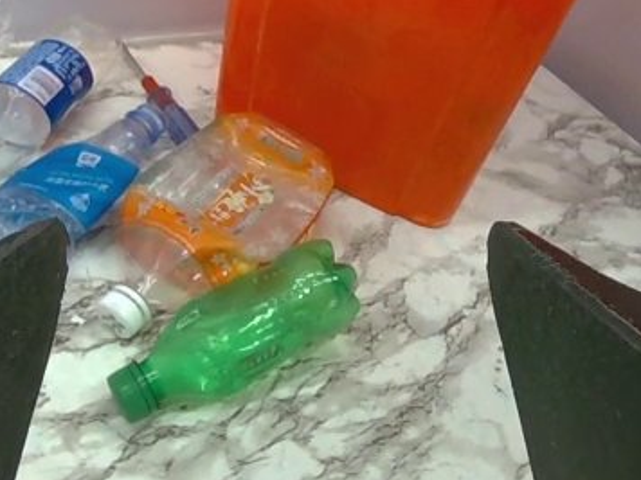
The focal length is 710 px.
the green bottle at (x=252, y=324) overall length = 16cm.
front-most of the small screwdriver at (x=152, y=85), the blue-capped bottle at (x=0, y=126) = The blue-capped bottle.
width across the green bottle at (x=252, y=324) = 6cm.
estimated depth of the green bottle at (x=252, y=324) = 41cm.
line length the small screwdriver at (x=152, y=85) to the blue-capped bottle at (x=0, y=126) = 15cm.
